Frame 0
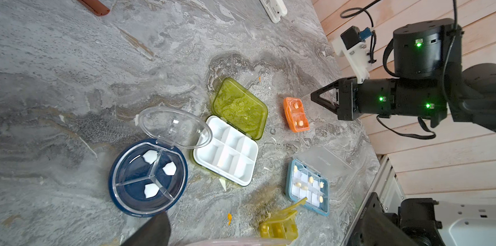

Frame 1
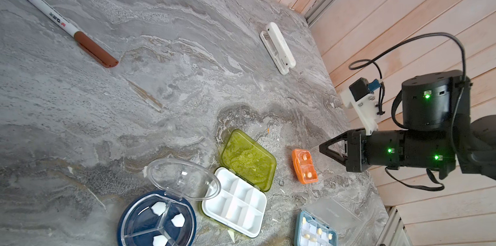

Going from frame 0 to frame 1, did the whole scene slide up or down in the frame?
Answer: Down.
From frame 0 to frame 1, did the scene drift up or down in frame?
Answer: Down.
